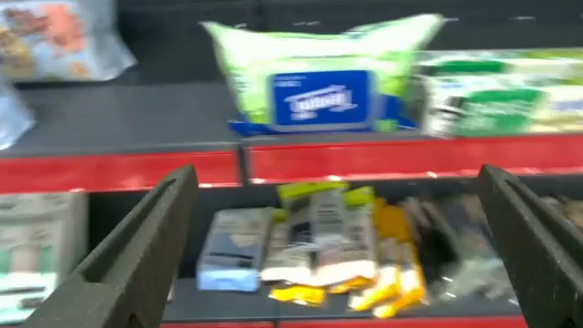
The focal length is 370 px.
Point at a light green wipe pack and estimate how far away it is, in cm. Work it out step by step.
Location: (314, 83)
Edge pixels: (322, 36), (326, 130)
Size in pixels = sqrt((326 - 322)^2 + (130 - 36)^2) = 94 px
Physical size ≈ 8.8 cm
Depth = focal length * physical size / size in pixels = 370 * 8.8 / 94 = 34.6 cm
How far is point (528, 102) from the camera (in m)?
0.356
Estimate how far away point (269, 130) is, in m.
0.375
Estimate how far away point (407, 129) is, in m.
0.382
